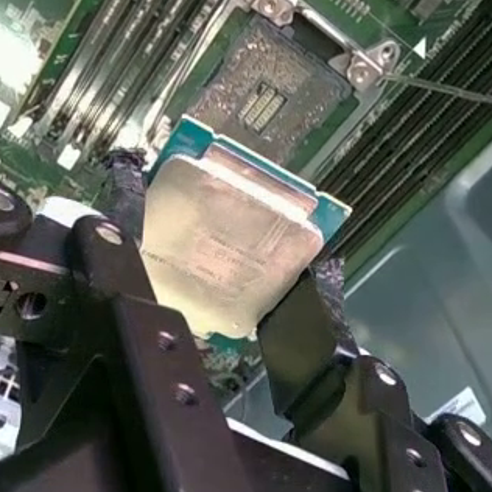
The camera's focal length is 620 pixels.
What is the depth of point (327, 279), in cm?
14.7
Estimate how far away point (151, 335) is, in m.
0.085
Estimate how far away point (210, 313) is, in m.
0.157
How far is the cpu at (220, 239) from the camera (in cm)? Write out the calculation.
Physical size ~ 4.2 cm
Edge pixels: (145, 192), (293, 284)
Size in pixels = sqrt((293 - 145)**2 + (284 - 192)**2) = 174 px
Distance = focal length * physical size / size in pixels = 620 * 4.2 / 174 = 15.0 cm
